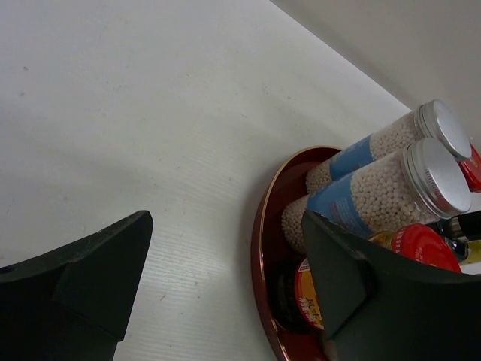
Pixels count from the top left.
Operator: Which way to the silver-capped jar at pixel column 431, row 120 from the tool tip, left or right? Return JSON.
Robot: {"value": "right"}
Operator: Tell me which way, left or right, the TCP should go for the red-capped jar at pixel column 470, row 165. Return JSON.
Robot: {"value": "right"}
